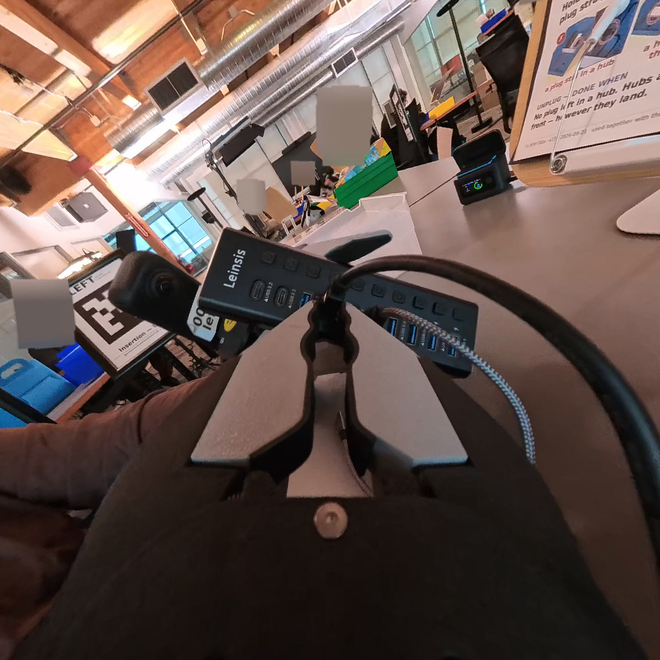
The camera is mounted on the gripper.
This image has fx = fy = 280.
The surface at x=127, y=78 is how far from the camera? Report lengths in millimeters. 3879 millimeters
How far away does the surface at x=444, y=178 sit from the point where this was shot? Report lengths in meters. 0.747 meters
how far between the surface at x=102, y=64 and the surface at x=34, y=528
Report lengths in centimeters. 520.6 centimeters
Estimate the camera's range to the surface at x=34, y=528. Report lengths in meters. 0.315 meters
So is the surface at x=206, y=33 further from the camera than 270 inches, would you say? no
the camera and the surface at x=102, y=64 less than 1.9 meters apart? no
